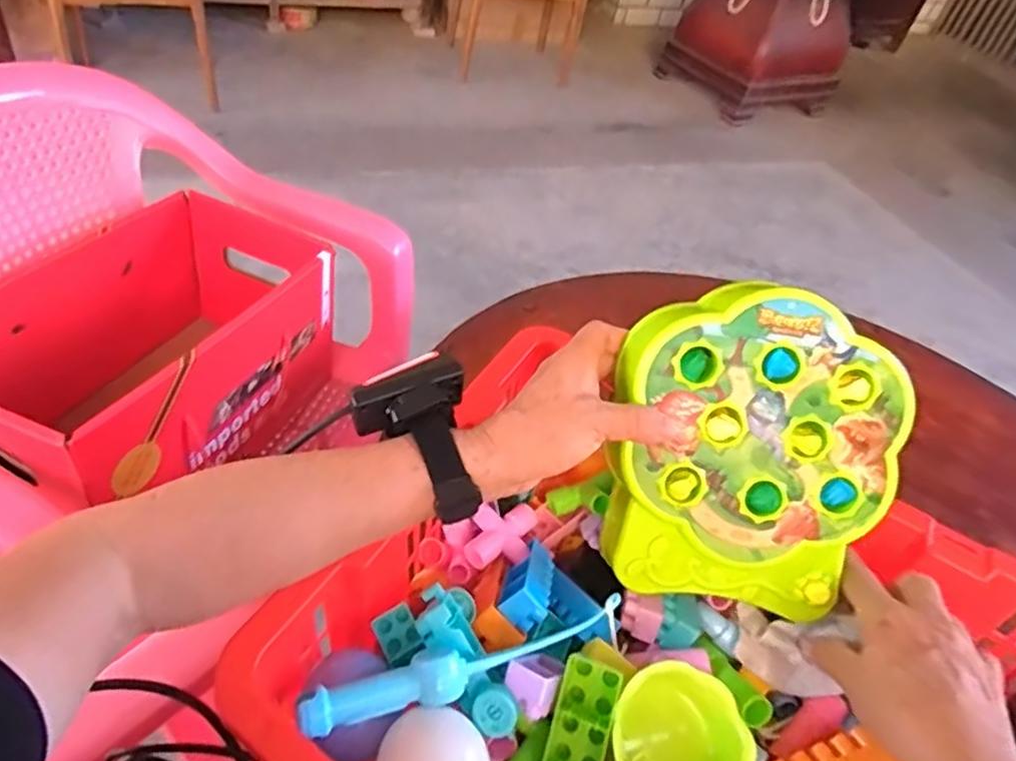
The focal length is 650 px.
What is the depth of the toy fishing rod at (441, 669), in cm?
35.8
